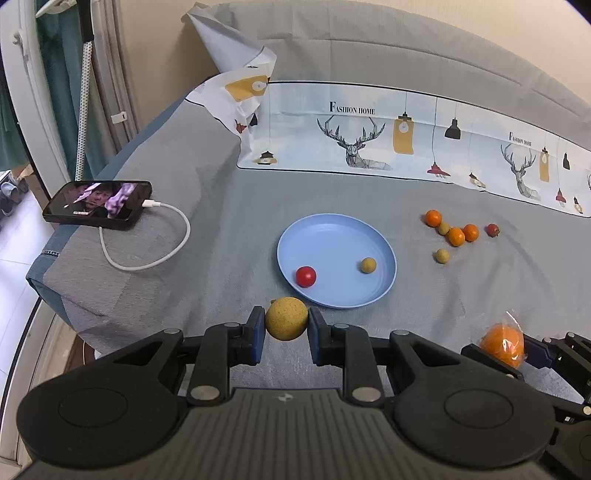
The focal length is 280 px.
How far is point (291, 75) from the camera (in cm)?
62.5
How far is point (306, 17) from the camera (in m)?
0.529
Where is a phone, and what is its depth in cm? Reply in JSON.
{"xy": [109, 204], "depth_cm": 27.9}
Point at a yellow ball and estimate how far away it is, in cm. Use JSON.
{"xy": [286, 319], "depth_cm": 12.9}
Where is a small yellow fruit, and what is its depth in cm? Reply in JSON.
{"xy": [368, 265], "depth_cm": 43.1}
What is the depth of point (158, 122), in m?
0.467
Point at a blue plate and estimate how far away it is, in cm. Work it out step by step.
Position in the image: (333, 244)
Edge pixels: (277, 249), (396, 272)
Span in pixels = √((396 − 277)² + (272 − 249)²) = 121 px
Actual span ≈ 19.7 cm
Distance from the camera = focal length × actual span / span in pixels = 280 × 19.7 / 121 = 45.6 cm
